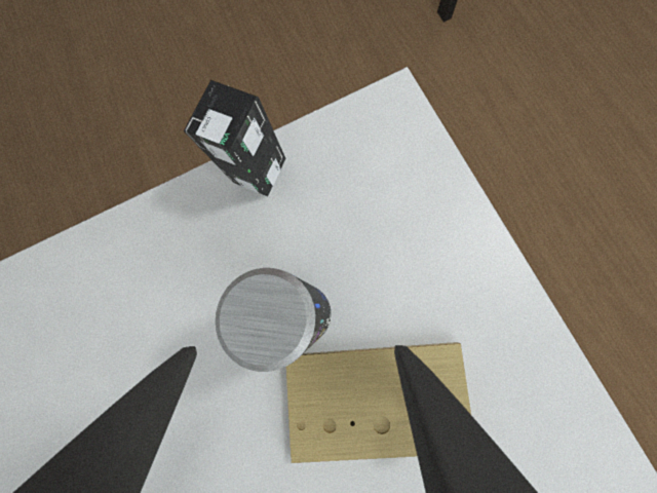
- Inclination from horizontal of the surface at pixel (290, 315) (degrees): 0
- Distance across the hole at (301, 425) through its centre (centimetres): 0.7
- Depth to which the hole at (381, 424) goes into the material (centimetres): 0.3
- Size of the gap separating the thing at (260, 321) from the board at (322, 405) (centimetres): 0.8
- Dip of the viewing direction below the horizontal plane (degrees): 79
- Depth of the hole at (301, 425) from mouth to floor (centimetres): 0.3
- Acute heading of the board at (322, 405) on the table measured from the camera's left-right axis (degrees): 5
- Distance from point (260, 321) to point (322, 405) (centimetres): 14.5
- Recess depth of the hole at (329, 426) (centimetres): 0.4
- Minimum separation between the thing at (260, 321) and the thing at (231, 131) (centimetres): 9.1
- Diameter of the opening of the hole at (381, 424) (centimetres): 1.4
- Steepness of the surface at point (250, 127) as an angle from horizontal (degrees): 90
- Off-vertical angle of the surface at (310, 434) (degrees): 90
